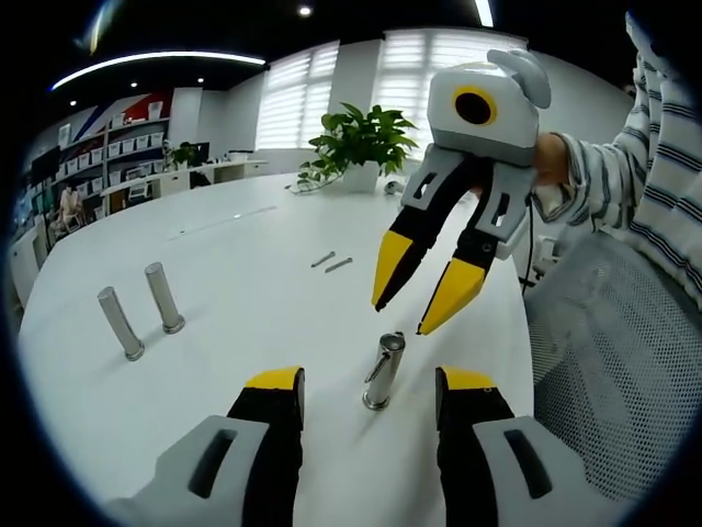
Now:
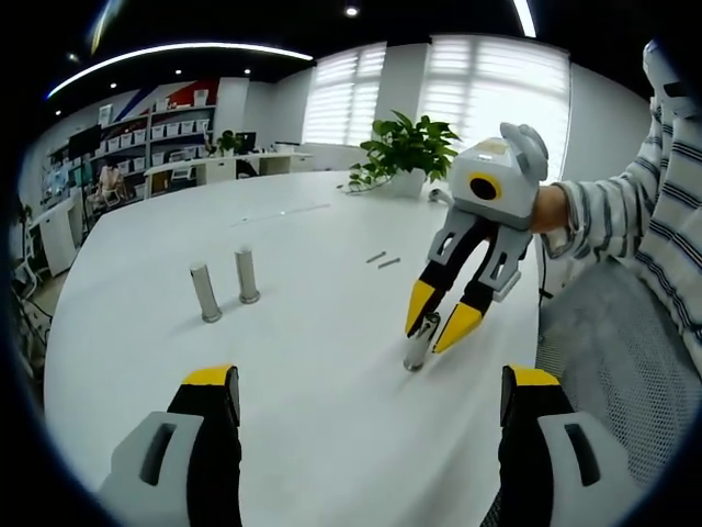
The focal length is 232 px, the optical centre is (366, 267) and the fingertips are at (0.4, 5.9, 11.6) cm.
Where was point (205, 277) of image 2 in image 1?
[115, 306]
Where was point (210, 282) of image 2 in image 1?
[122, 312]
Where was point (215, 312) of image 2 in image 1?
[136, 347]
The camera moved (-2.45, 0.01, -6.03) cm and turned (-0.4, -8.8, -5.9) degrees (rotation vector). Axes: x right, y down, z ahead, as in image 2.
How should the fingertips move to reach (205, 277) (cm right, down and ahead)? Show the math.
Same point in image 1: (115, 306)
Lens distortion: too large to triangulate
Depth by eye ≈ 18.5 cm
Right of the camera ≈ -15.5 cm
Down from the camera ≈ 0.9 cm
Offset = (right, down, depth) − fingertips = (-15.5, 0.9, 18.5) − (0.4, 5.9, 11.6) = (-15.9, -5.0, 6.9) cm
Between the fingers? no
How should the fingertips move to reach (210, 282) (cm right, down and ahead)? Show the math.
Same point in image 1: (122, 312)
Lens distortion: too large to triangulate
Depth by eye ≈ 19.4 cm
Right of the camera ≈ -15.7 cm
Down from the camera ≈ 1.5 cm
Offset = (right, down, depth) − fingertips = (-15.7, 1.5, 19.4) − (0.4, 5.9, 11.6) = (-16.1, -4.4, 7.8) cm
Between the fingers? no
